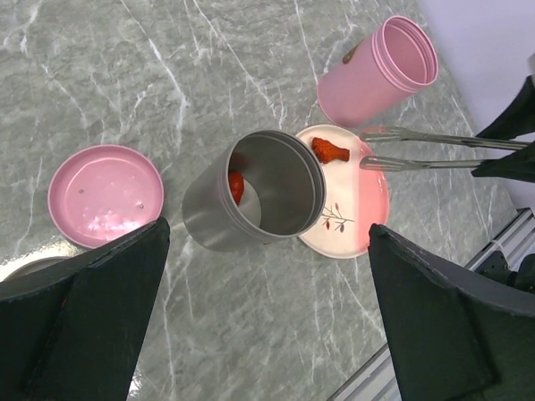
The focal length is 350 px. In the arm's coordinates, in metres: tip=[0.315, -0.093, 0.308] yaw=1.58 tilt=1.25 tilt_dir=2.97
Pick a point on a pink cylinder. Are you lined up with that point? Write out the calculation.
Pink cylinder: pixel (393, 64)
Going straight down, the gripper lands at: (155, 274)
Offset right in the picture ≈ 0.237 m
Offset up in the picture ≈ 0.263 m
Picture right, in the arm's axes = (cos(yaw), sin(yaw)) = (cos(1.58), sin(1.58)) = (-0.009, 1.000)
Picture up, in the arm's axes = (-sin(yaw), cos(yaw)) = (-1.000, -0.009)
Move = offset right * picture right + offset up * picture up = 0.237 * (-0.009, 1.000) + 0.263 * (-1.000, -0.009) = (-0.265, 0.235) m
Goal = tip + move = (0.315, -0.093) + (-0.265, 0.235) = (0.050, 0.142) m
Length of the move = sqrt((-0.265)^2 + 0.235^2) = 0.354 m
Lined up (within 0.02 m)? 0.354 >= 0.02, so no
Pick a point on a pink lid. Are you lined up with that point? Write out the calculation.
Pink lid: pixel (106, 190)
Going straight down, the gripper lands at: (155, 274)
Offset right in the picture ≈ -0.064 m
Offset up in the picture ≈ 0.087 m
Picture right, in the arm's axes = (cos(yaw), sin(yaw)) = (cos(1.58), sin(1.58)) = (-0.009, 1.000)
Picture up, in the arm's axes = (-sin(yaw), cos(yaw)) = (-1.000, -0.009)
Move = offset right * picture right + offset up * picture up = -0.064 * (-0.009, 1.000) + 0.087 * (-1.000, -0.009) = (-0.086, -0.065) m
Goal = tip + move = (0.315, -0.093) + (-0.086, -0.065) = (0.229, -0.158) m
Length of the move = sqrt((-0.086)^2 + (-0.065)^2) = 0.108 m
Lined up (within 0.02 m)? 0.108 >= 0.02, so no
